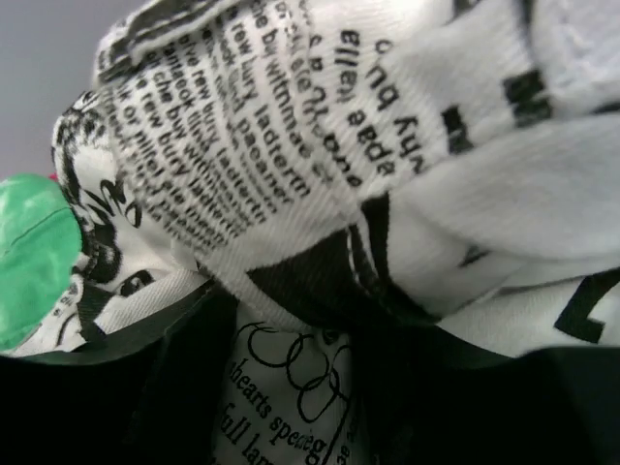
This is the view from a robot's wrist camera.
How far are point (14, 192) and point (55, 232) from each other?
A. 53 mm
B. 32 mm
B
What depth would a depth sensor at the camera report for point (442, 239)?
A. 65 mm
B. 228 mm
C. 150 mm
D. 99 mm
A
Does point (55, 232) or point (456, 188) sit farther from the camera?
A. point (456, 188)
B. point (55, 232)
B
